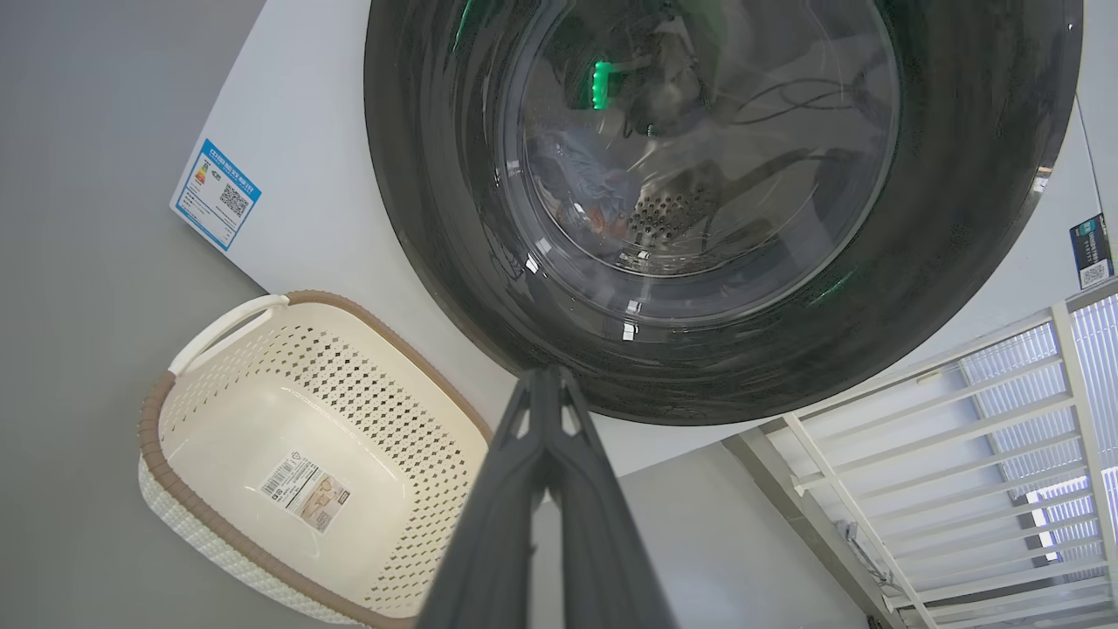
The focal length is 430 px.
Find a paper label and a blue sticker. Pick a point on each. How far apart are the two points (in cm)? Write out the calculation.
Paper label: pixel (300, 487), depth ≈ 40.5 cm
Blue sticker: pixel (219, 195), depth ≈ 39.6 cm
Gap in the image plane ≈ 29.1 cm
Depth gap = 40.5 − 39.6 = 0.9 cm
Distance = √(gap in the image plane² + depth gap²) = √(29.1² + 0.9²) = 29.1 cm
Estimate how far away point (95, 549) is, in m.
0.282
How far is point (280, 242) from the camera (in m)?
0.414
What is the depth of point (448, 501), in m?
0.440
